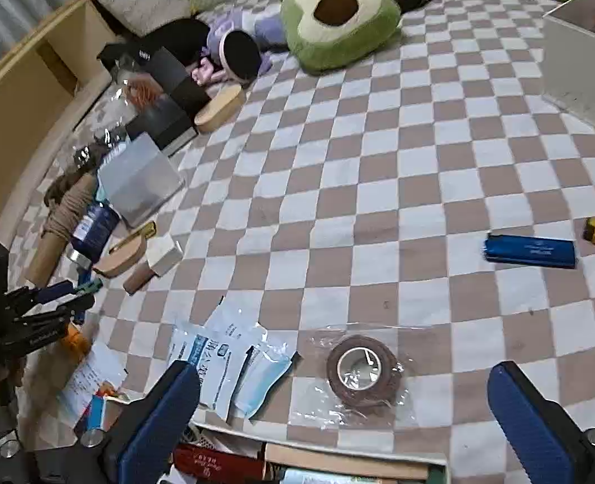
Of the spot at (x=458, y=22) and the spot at (x=266, y=336), the one with the larger depth is the spot at (x=458, y=22).
The z-distance from the camera to the spot at (x=255, y=23) is 20.6 in.
Measured from the camera, the closer of the spot at (x=267, y=12) and the spot at (x=100, y=239) is the spot at (x=100, y=239).
